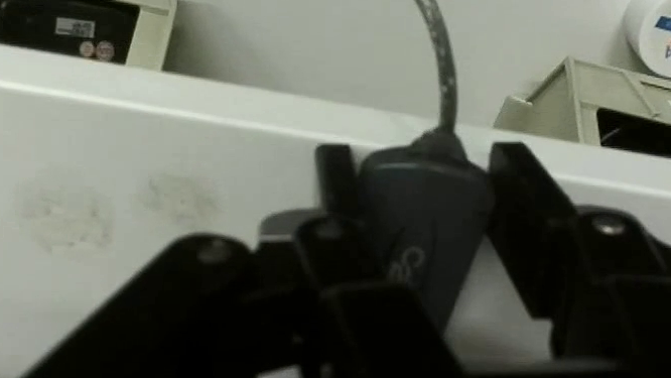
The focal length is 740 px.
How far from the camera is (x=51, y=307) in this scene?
0.196 meters

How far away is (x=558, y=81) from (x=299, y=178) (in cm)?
39.3

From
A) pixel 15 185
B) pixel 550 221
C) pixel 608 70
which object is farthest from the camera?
pixel 608 70

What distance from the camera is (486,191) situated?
0.154 m

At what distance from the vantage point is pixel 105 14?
1.317 ft

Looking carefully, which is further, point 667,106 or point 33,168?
point 667,106

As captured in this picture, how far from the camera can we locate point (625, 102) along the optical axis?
19.34 inches

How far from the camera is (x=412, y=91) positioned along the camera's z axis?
0.558 m

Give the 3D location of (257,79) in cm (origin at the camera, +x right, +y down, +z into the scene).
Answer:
(-5.8, -8.2, 54.7)

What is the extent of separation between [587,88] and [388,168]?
1.251 feet

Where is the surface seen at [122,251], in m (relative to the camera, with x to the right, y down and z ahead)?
(-0.054, 0.016, 0.185)

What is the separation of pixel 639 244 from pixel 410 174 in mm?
48

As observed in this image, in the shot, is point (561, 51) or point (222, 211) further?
point (561, 51)

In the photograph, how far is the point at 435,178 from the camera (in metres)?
0.152

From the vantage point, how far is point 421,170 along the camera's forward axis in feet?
0.499

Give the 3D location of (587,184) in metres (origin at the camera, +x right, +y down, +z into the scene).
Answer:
(0.060, -0.001, 0.177)

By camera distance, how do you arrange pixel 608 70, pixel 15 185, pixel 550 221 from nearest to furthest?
pixel 550 221 < pixel 15 185 < pixel 608 70

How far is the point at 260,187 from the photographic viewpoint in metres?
0.175

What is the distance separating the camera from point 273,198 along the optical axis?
17.7cm

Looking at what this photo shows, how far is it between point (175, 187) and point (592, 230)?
95mm

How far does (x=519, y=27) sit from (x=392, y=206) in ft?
1.341

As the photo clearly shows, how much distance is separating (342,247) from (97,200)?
0.265 ft

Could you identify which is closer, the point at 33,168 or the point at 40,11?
the point at 33,168
